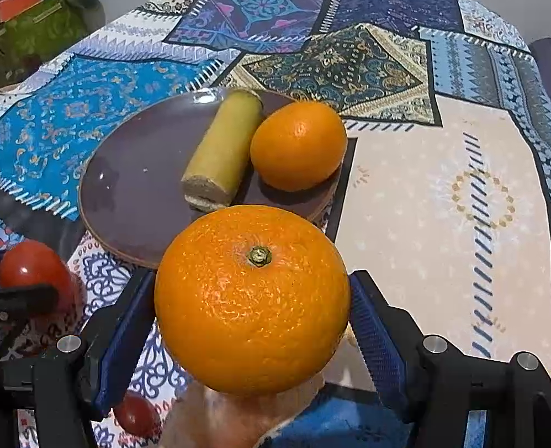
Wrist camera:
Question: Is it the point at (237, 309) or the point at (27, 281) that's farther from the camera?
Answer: The point at (27, 281).

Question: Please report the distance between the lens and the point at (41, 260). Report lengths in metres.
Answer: Approximately 0.163 metres.

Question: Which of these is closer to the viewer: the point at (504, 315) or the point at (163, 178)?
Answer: The point at (504, 315).

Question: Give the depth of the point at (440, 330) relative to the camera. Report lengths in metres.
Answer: Approximately 0.169 metres.

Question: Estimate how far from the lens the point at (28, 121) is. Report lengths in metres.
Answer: Approximately 0.292 metres.

